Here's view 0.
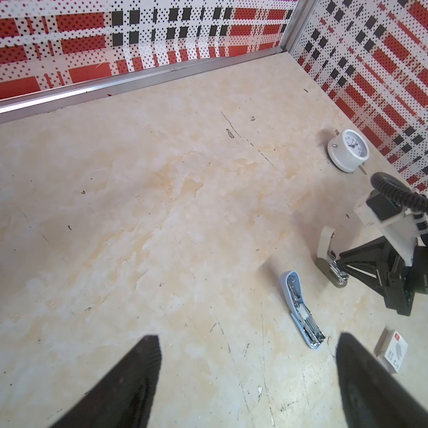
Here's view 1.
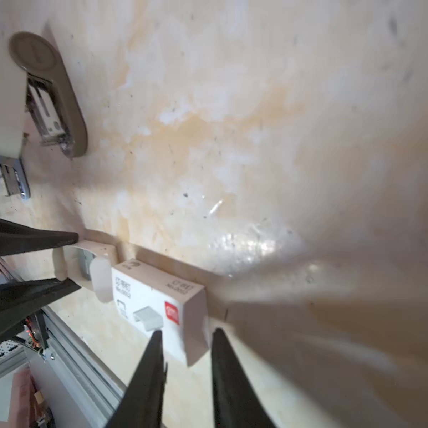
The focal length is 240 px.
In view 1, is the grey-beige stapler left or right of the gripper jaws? Left
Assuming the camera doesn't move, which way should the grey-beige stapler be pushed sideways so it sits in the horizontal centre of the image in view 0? Left
